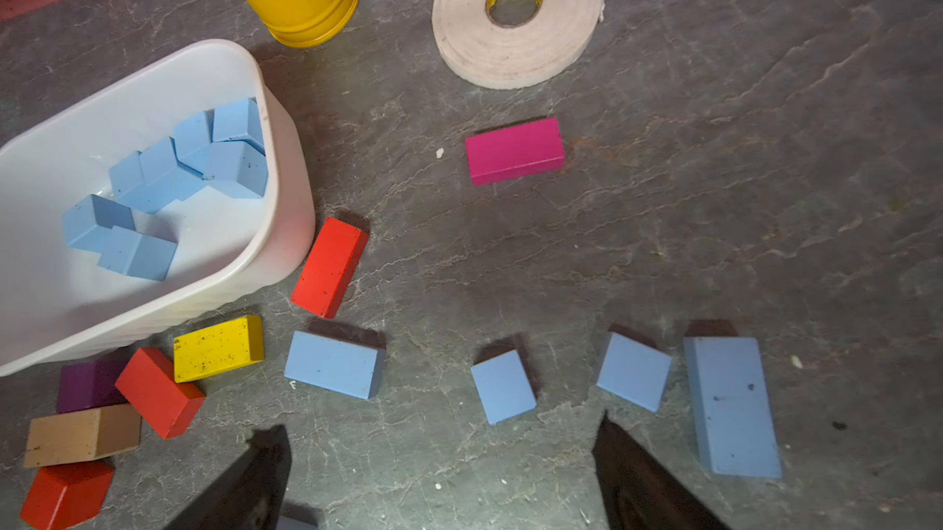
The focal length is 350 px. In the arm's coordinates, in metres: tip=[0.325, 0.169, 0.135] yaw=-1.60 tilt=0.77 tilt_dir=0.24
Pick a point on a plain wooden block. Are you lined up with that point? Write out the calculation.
Plain wooden block: pixel (89, 434)
Spot straight below the gripper: (487, 401)
Gap right in the image ≈ -0.257 m
Gap up in the image ≈ -0.027 m
Image right, in the arm's axes = (cos(yaw), sin(yaw)) = (cos(-1.60), sin(-1.60)) = (-0.029, -1.000)
Image up, in the arm's axes = (-sin(yaw), cos(yaw)) = (1.000, -0.029)
Move = gap right * image right + gap up * image up = -0.257 * (-0.029, -1.000) + (-0.027) * (1.000, -0.029) = (-0.020, 0.258) m
Goal = tip + move = (0.325, 0.169) + (-0.020, 0.258) = (0.305, 0.427) m
Distance to move = sqrt((-0.020)^2 + 0.258^2) = 0.259 m
Lined up (within 0.02 m)? 0.259 >= 0.02, so no
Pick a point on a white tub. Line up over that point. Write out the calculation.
White tub: pixel (41, 306)
Spot straight below the gripper: (487, 401)
Gap right in the image ≈ -0.339 m
Gap up in the image ≈ 0.053 m
Image right, in the arm's axes = (cos(yaw), sin(yaw)) = (cos(-1.60), sin(-1.60)) = (-0.029, -1.000)
Image up, in the arm's axes = (-sin(yaw), cos(yaw)) = (1.000, -0.029)
Move = gap right * image right + gap up * image up = -0.339 * (-0.029, -1.000) + 0.053 * (1.000, -0.029) = (0.063, 0.337) m
Goal = tip + move = (0.325, 0.169) + (0.063, 0.337) = (0.388, 0.506) m
Distance to move = sqrt(0.063^2 + 0.337^2) = 0.343 m
Lined up to begin with (within 0.02 m)? 0.343 >= 0.02, so no
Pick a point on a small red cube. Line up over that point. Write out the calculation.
Small red cube: pixel (68, 490)
Spot straight below the gripper: (487, 401)
Gap right in the image ≈ -0.268 m
Gap up in the image ≈ -0.059 m
Image right, in the arm's axes = (cos(yaw), sin(yaw)) = (cos(-1.60), sin(-1.60)) = (-0.029, -1.000)
Image up, in the arm's axes = (-sin(yaw), cos(yaw)) = (1.000, -0.029)
Move = gap right * image right + gap up * image up = -0.268 * (-0.029, -1.000) + (-0.059) * (1.000, -0.029) = (-0.051, 0.270) m
Goal = tip + move = (0.325, 0.169) + (-0.051, 0.270) = (0.274, 0.439) m
Distance to move = sqrt((-0.051)^2 + 0.270^2) = 0.275 m
Lined up to begin with (within 0.02 m)? 0.275 >= 0.02, so no
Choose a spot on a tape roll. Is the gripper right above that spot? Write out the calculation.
Tape roll: pixel (501, 57)
Spot straight below the gripper: (487, 401)
Gap right in the image ≈ 0.016 m
Gap up in the image ≈ 0.214 m
Image right, in the arm's axes = (cos(yaw), sin(yaw)) = (cos(-1.60), sin(-1.60)) = (-0.029, -1.000)
Image up, in the arm's axes = (-sin(yaw), cos(yaw)) = (1.000, -0.029)
Move = gap right * image right + gap up * image up = 0.016 * (-0.029, -1.000) + 0.214 * (1.000, -0.029) = (0.214, -0.022) m
Goal = tip + move = (0.325, 0.169) + (0.214, -0.022) = (0.539, 0.147) m
Distance to move = sqrt(0.214^2 + (-0.022)^2) = 0.215 m
Lined up (within 0.02 m)? 0.215 >= 0.02, so no
